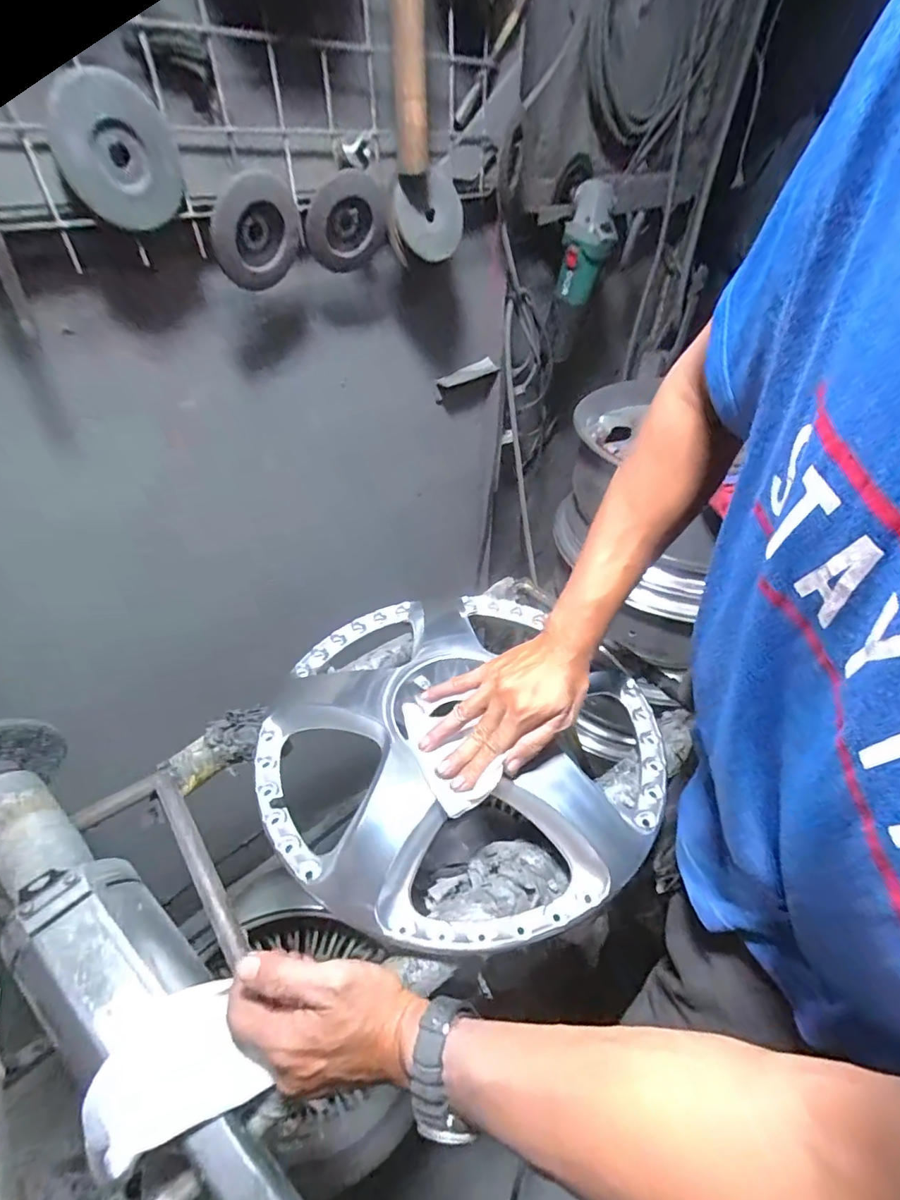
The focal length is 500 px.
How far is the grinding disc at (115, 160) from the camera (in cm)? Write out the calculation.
Endpoints: (73, 68), (155, 231)
True size ≈ 15.5 cm
Apparent size = sqrt((155 - 73)^2 + (231 - 68)^2) = 182 px
Depth = focal length * true size / apparent size = 500 * 15.5 / 182 = 42.6 cm
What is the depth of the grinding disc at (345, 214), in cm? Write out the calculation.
Endpoints: (346, 169), (345, 272)
True size ≈ 11.8 cm
Apparent size = sqrt((346 - 345)^2 + (272 - 169)^2) = 103 px
Depth = focal length * true size / apparent size = 500 * 11.8 / 103 = 57.3 cm
